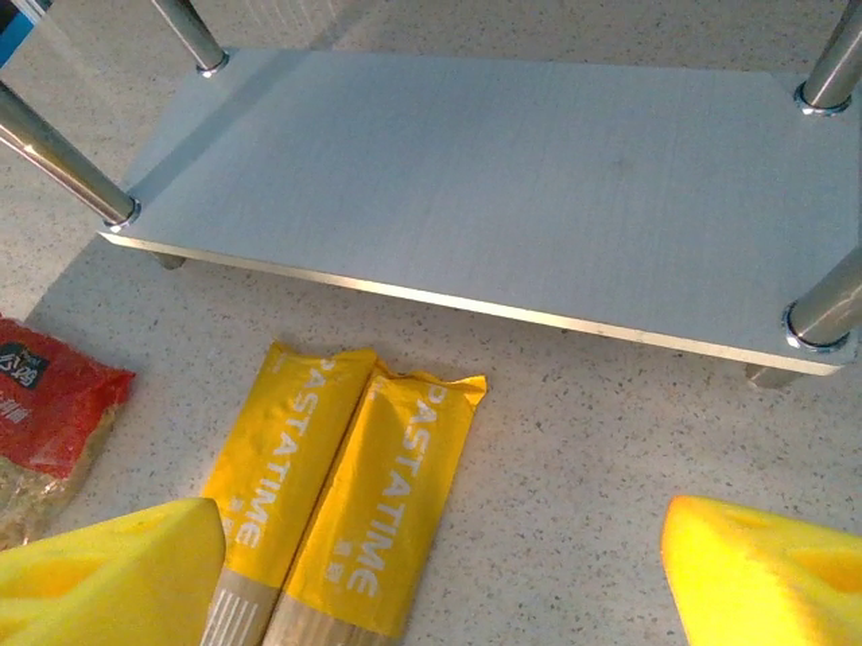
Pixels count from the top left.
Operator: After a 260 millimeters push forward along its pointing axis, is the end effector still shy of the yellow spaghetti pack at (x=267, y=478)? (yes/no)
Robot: no
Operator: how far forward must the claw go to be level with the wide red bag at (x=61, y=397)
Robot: 248 millimeters
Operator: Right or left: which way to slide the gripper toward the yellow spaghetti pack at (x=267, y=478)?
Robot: left
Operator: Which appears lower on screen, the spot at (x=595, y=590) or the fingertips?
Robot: the spot at (x=595, y=590)
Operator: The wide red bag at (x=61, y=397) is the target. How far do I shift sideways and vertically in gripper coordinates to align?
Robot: left: 272 millimeters; down: 141 millimeters
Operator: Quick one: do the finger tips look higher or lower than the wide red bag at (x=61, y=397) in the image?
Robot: lower
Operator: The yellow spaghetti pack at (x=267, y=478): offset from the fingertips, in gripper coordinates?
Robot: left: 105 millimeters; down: 156 millimeters; forward: 183 millimeters
